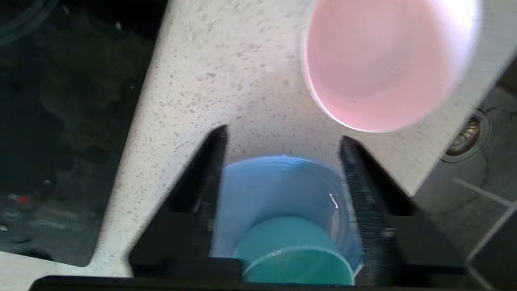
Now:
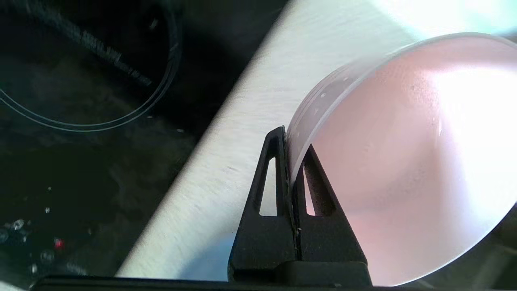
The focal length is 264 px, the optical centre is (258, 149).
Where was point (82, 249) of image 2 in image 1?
[49, 203]
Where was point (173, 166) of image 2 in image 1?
[125, 83]
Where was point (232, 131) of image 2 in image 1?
[199, 15]
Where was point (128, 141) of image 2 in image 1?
[49, 54]
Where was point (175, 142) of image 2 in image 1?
[118, 46]
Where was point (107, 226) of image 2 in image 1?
[67, 173]
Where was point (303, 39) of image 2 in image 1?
out of view
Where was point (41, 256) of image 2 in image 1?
[5, 216]
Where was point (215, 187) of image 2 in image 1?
[194, 104]
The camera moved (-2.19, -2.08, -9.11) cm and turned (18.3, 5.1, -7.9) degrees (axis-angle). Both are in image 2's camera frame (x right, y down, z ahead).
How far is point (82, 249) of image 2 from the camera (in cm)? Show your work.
Same point in image 1: (49, 203)
Lens distortion: small
Without the rotation = (49, 203) rotated by (-18.3, -5.1, 7.9) degrees = (-33, 270)
Parallax in x = -33 - 82 = -115 px
Pixels from centre = -33 - 258 = -291 px
Depth = (focal length * move right - pixels from centre * move ahead) / parallax = (264 * (-2.19) - (-291) * (-9.11)) / (-115) = (-578.16 - 2651.01) / (-115) = -3229.17 / (-115) = 28.1 cm
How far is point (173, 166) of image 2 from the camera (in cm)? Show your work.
Same point in image 1: (125, 83)
Lens distortion: small
Without the rotation = (125, 83) rotated by (-18.3, -5.1, 7.9) degrees = (105, 148)
Parallax in x = 105 - 173 = -68 px
Pixels from centre = 105 - 258 = -153 px
Depth = (focal length * move right - pixels from centre * move ahead) / parallax = (264 * (-2.19) - (-153) * (-9.11)) / (-68) = (-578.16 - 1393.83) / (-68) = -1971.99 / (-68) = 29.0 cm
